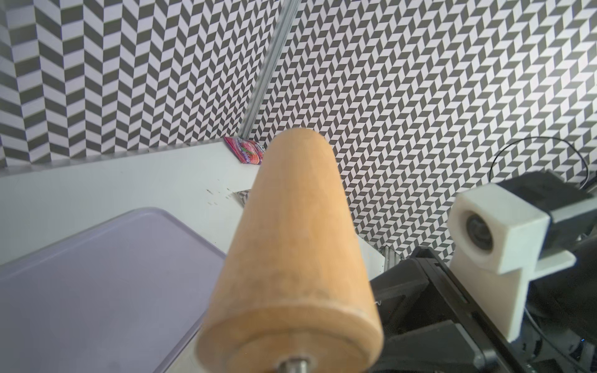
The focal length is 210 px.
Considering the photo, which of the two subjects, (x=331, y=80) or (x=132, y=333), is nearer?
(x=132, y=333)

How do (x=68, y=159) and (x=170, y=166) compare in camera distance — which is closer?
(x=68, y=159)

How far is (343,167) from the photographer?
77.9 centimetres

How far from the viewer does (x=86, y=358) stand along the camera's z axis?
0.247 m

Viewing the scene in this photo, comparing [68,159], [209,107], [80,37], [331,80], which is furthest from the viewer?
[331,80]

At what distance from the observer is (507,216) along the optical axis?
0.091 m

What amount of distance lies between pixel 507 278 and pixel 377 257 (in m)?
0.691

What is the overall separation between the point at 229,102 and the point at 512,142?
0.858m

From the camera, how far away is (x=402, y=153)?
27.39 inches

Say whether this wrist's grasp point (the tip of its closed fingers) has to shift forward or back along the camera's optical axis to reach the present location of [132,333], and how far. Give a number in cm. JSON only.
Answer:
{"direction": "forward", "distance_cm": 18.9}

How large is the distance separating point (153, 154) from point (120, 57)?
0.209 meters

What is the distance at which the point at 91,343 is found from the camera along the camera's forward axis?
257 mm

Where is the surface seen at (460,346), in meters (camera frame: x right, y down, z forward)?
(0.081, 0.076, 0.108)

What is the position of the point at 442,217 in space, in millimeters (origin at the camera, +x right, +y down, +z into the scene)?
(476, 87, 720)

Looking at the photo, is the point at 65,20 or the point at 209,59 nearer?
the point at 65,20

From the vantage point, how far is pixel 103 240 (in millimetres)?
341

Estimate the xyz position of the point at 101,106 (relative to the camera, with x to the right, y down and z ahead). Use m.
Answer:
(-0.396, -0.153, 0.406)

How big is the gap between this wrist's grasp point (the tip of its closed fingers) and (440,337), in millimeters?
78

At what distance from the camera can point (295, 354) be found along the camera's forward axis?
0.214ft

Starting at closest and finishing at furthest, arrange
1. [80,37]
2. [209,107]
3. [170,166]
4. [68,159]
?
[80,37]
[68,159]
[170,166]
[209,107]

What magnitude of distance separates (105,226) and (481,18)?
0.944 m

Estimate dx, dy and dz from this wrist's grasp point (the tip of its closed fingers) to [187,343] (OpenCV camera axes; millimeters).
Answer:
(-174, 161, 211)

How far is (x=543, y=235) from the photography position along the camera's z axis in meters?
0.089

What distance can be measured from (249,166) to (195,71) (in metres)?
0.297

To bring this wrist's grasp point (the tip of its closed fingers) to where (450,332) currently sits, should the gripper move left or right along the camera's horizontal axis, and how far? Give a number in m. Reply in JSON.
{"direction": "right", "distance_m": 0.078}

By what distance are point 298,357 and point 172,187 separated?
53.0 cm

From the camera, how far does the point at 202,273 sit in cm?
39.1
